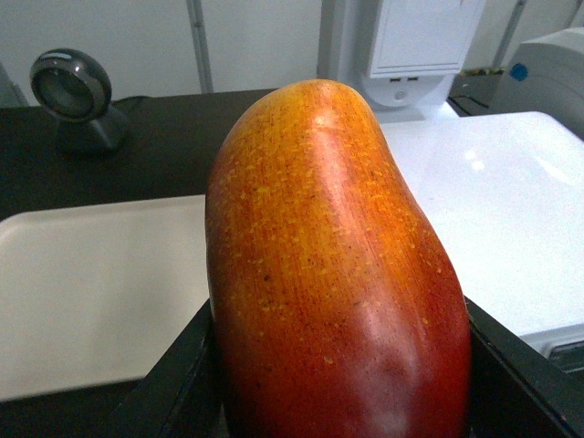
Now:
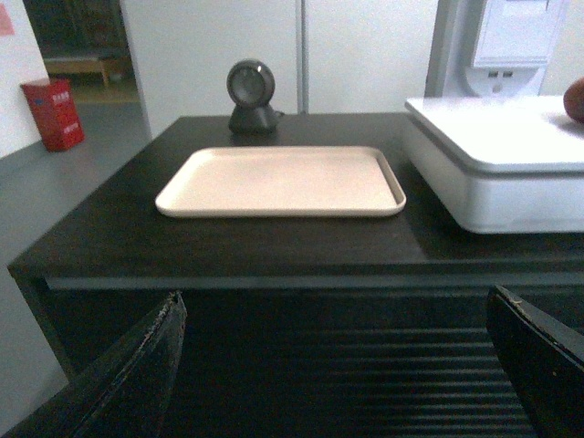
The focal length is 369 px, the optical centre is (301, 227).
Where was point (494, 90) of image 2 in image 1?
[396, 97]
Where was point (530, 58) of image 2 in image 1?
[437, 65]
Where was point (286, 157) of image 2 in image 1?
[133, 216]
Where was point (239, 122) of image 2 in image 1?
[71, 142]
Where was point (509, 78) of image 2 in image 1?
[415, 82]
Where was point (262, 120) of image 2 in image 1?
[102, 138]
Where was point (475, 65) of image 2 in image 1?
[372, 76]
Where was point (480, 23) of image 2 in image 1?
[376, 22]
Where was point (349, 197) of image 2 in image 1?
hidden
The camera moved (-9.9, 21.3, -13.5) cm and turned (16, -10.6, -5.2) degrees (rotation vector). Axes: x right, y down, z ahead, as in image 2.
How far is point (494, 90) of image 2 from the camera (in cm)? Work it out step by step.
Same point in image 1: (396, 97)
Lens distortion: small
Without the rotation = (396, 97) rotated by (-16, 10.6, 5.2) degrees = (473, 212)
Parallax in y = 212 - 90 = 122 px
Pixels from centre = 212 - 227 = -15 px
Depth = (focal length * move down - pixels from centre * move ahead) / parallax = (369 * 21.3 - (-15) * (-13.5)) / 122 = (7859.7 - 202.5) / 122 = 7657.2 / 122 = 62.8 cm
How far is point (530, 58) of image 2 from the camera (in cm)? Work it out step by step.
Same point in image 1: (437, 65)
Lens distortion: small
Without the rotation = (437, 65) rotated by (-16, 10.6, 5.2) degrees = (517, 184)
Parallax in y = 184 - 58 = 126 px
Pixels from centre = 184 - 227 = -43 px
Depth = (focal length * move down - pixels from centre * move ahead) / parallax = (369 * 21.3 - (-43) * (-13.5)) / 126 = (7859.7 - 580.5) / 126 = 7279.2 / 126 = 57.8 cm
